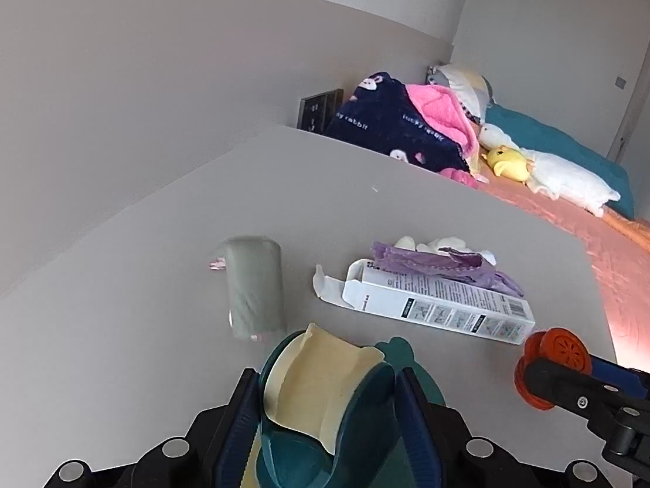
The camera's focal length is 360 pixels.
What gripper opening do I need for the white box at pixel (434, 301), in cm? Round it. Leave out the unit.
3
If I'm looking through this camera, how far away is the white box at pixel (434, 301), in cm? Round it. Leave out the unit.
24
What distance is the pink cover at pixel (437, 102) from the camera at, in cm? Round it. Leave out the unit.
58
